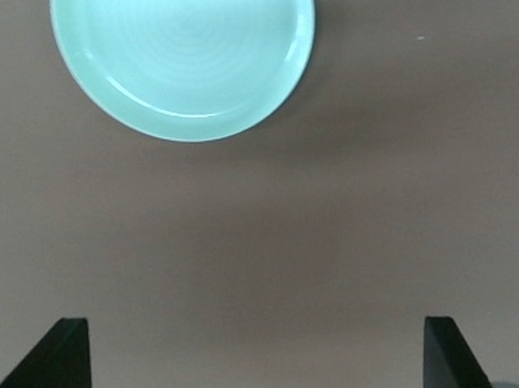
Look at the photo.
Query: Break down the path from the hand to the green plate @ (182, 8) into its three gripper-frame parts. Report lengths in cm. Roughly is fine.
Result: Left 7 cm; up 12 cm; forward 26 cm
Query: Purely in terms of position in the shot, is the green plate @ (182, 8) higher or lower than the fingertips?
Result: Higher
